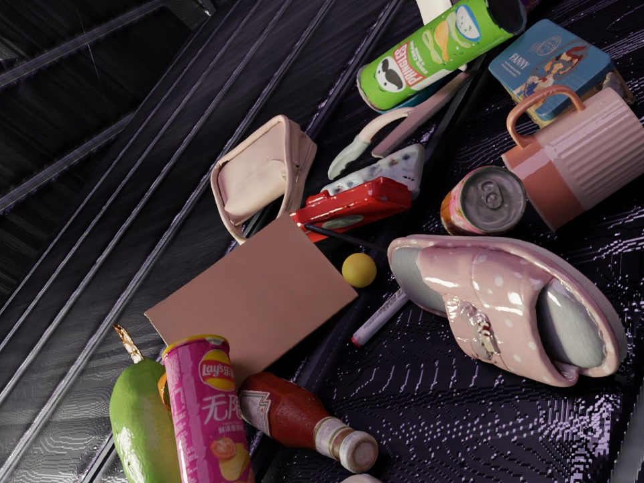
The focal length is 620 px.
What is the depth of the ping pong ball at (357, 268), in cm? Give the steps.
Edges: (341, 270), (376, 270)
Physical span ≈ 4.1 cm
Span in the image = 376 - 341 = 35 px
Distance = focal length · physical span / span in the image = 620 · 4.1 / 35 = 72.6 cm
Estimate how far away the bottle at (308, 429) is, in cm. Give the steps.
Edges: (240, 387), (374, 463)
Physical span ≈ 15.2 cm
Span in the image = √((374 - 240)² + (463 - 387)²) = 154 px
Distance = focal length · physical span / span in the image = 620 · 15.2 / 154 = 61.2 cm
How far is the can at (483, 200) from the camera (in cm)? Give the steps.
Edges: (442, 202), (527, 201)
Physical span ≈ 7.8 cm
Span in the image = √((527 - 442)² + (202 - 201)²) = 85 px
Distance = focal length · physical span / span in the image = 620 · 7.8 / 85 = 56.9 cm
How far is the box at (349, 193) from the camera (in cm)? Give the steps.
Edges: (294, 221), (424, 158)
Physical span ≈ 18.7 cm
Span in the image = √((424 - 294)² + (221 - 158)²) = 144 px
Distance = focal length · physical span / span in the image = 620 · 18.7 / 144 = 80.5 cm
